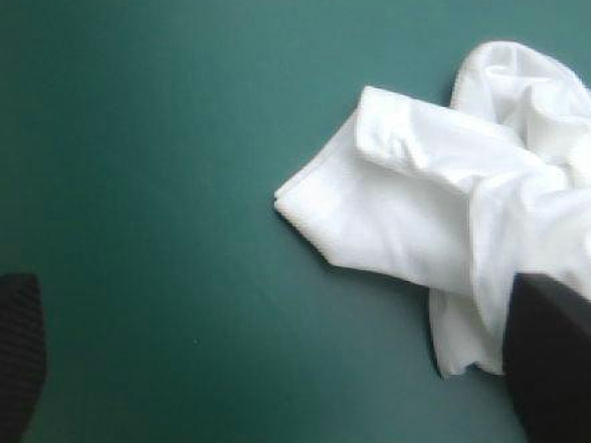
**Does the end effector need a leftward or rightward shift to align with the cloth at column 540, row 154?
[1] left [2] right**
2

**Given the gripper's current pointing direction, how far ahead of the fingertips is the cloth at column 540, row 154?
[1] 20.2 cm [2] 11.0 cm [3] 36.9 cm [4] 6.0 cm**
1

